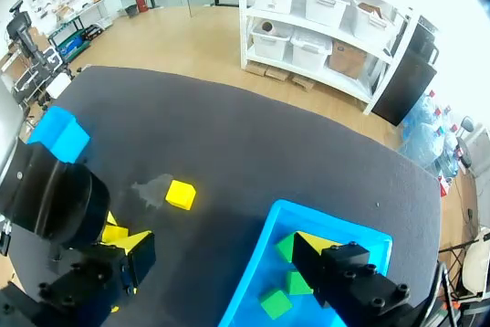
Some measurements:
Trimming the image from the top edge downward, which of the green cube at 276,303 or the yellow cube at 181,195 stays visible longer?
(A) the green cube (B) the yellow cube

(A)

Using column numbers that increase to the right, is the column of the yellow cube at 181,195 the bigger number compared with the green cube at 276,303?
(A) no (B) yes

(A)

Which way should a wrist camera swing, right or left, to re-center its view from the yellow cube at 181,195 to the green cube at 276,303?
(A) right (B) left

(A)

